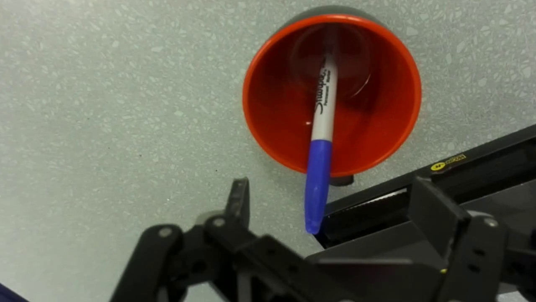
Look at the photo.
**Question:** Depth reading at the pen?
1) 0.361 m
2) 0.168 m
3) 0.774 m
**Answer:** 2

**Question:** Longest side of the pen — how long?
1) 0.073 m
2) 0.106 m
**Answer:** 2

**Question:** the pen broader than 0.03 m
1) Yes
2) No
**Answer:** 2

